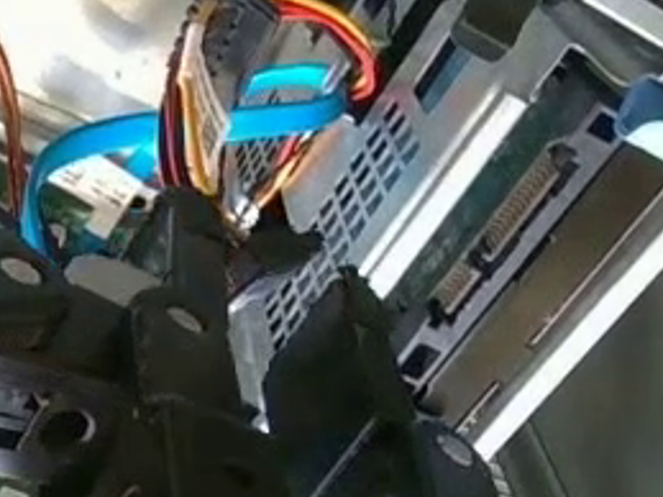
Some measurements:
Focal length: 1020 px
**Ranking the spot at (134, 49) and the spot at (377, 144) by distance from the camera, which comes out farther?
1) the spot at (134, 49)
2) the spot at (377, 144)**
1

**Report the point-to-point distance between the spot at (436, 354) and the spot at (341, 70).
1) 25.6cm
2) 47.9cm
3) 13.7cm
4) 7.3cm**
4

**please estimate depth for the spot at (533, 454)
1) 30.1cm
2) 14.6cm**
1

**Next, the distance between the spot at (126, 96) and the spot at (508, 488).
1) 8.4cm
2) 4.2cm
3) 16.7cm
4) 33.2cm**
3

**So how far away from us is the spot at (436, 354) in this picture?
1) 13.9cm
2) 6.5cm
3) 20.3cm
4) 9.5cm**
3

